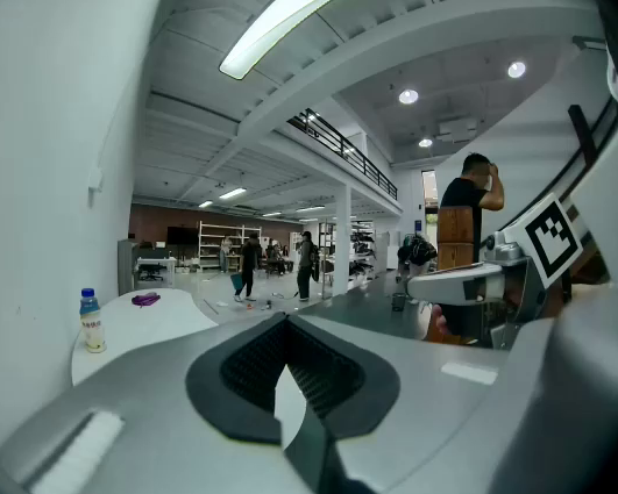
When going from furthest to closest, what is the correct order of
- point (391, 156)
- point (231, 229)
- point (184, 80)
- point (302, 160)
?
point (391, 156), point (231, 229), point (302, 160), point (184, 80)

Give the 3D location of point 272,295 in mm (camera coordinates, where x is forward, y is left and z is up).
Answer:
(4110, 845, -1188)

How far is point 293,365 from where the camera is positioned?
0.102 metres

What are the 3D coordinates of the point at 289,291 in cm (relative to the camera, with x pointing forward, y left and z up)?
(454.6, 50.2, -116.7)

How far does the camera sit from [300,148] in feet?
8.371

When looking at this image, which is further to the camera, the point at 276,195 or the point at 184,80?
the point at 276,195

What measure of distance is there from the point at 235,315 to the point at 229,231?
11.101 ft

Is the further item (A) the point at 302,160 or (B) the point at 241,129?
(A) the point at 302,160

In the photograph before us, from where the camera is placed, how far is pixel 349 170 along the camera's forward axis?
3.657 meters

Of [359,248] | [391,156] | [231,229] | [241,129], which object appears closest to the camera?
[241,129]

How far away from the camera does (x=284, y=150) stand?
2312 mm

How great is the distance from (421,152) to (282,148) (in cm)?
676.2

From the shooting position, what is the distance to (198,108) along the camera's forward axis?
1.380 m

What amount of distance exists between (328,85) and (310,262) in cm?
309.8

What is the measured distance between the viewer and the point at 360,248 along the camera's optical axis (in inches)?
189.54

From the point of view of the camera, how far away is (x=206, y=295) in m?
3.533

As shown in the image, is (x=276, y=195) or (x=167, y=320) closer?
(x=167, y=320)

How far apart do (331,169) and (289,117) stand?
1833 millimetres

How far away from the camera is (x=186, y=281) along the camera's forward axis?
4212mm

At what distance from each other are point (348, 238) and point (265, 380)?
12.502ft

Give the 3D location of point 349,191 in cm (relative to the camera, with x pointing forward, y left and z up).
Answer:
(383.5, -93.8, 124.4)

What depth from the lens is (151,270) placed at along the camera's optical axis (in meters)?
3.717

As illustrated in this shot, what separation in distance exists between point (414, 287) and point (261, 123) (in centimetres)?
203.9
